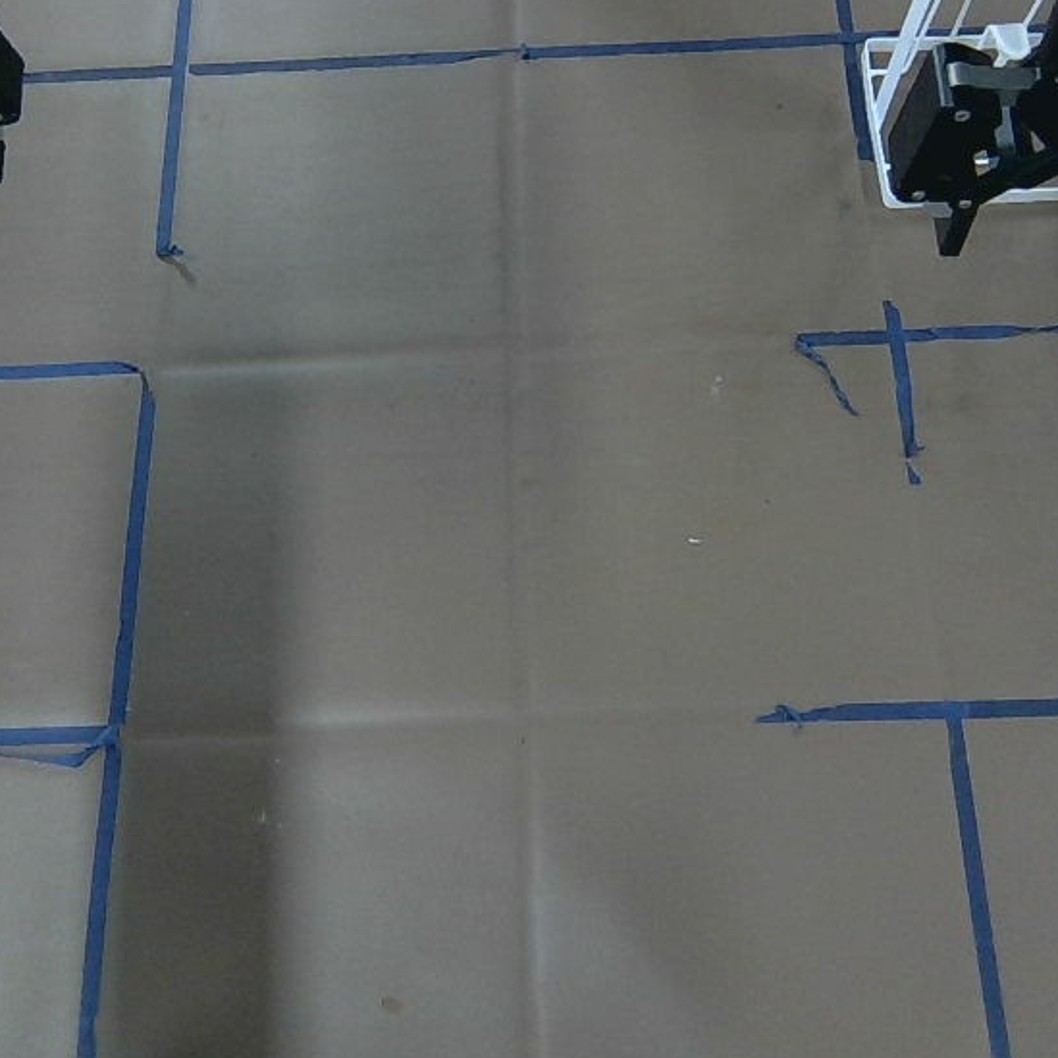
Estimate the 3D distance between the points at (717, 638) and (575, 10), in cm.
47.4
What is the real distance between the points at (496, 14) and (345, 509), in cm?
39.6
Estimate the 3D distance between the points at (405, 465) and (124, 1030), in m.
0.355
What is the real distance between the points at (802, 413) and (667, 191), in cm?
18.3
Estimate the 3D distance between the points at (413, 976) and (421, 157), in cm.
52.8
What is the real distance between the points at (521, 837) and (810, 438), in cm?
30.2
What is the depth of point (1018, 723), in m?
0.772
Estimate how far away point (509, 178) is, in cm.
94.2
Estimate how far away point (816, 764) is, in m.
0.768
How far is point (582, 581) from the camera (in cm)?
82.1
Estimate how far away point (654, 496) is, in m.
0.842
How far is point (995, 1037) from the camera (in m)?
0.706
